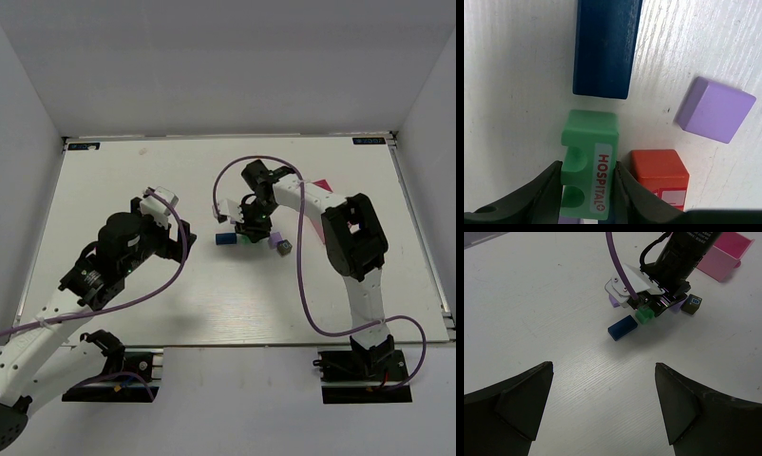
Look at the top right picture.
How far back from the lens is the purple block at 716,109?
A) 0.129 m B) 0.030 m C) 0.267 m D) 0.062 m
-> A)
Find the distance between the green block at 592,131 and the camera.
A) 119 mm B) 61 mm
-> A)
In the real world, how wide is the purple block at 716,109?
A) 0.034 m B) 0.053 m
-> A)
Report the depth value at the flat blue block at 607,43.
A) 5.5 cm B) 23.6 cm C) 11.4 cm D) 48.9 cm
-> C)
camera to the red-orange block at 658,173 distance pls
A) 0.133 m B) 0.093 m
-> A)
